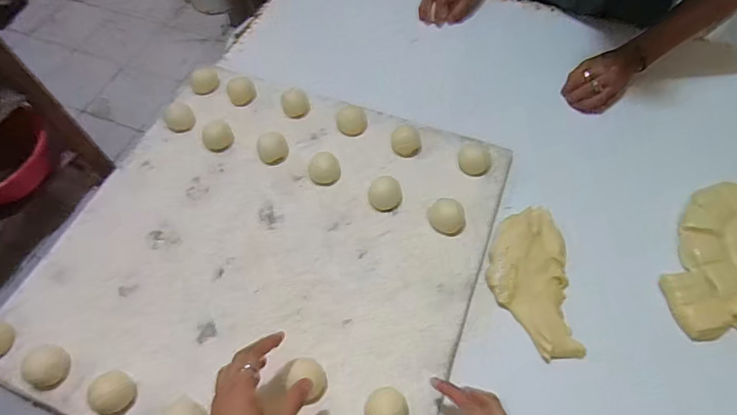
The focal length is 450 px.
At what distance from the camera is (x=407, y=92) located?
0.863m

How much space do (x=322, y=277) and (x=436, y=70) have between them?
0.484 metres

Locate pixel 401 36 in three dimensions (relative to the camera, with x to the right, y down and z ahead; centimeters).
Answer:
(6.6, -34.8, 90.9)

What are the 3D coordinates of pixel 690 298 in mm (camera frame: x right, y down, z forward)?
(433, 122, 613)

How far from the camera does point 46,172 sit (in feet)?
4.986

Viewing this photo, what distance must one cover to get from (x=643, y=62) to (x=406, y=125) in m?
0.415

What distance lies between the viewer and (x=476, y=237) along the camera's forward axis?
2.099ft

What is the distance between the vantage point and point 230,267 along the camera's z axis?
2.044 ft

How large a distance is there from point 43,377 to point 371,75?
2.298 feet

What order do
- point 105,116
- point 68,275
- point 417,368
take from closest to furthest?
1. point 417,368
2. point 68,275
3. point 105,116

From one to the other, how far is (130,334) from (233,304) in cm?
13.3

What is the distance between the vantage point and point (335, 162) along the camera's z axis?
0.704 meters

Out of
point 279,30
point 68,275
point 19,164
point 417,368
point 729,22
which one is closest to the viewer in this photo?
point 417,368

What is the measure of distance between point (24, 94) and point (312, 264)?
4.308 ft

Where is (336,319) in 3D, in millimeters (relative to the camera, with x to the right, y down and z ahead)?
(-42, 145, 581)

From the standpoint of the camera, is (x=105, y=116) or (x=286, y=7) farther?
(x=105, y=116)

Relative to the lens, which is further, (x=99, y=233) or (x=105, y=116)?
(x=105, y=116)

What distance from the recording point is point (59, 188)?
1.583 meters

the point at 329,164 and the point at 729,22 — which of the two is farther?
the point at 729,22

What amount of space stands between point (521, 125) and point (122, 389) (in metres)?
0.718

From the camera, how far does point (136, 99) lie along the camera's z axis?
2.227m

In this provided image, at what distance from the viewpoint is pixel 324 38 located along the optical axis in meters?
0.896

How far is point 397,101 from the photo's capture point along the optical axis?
2.809 feet
